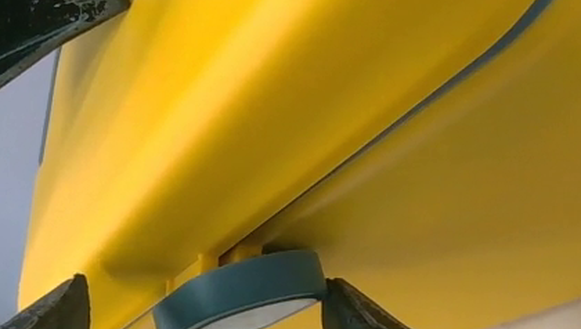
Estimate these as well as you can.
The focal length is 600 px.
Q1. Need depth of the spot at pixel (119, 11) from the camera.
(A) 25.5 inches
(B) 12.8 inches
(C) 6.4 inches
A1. (C) 6.4 inches

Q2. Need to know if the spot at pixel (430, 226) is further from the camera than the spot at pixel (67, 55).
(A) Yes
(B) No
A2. (B) No

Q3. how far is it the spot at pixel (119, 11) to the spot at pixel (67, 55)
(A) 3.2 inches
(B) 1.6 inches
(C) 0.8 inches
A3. (A) 3.2 inches

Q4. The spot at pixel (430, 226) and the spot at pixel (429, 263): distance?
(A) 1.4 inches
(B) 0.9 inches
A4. (B) 0.9 inches

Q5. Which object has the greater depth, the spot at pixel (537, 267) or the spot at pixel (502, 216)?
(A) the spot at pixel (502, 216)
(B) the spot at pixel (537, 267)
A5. (B) the spot at pixel (537, 267)

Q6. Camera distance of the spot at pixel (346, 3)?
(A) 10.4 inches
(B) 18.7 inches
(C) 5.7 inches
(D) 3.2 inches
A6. (D) 3.2 inches

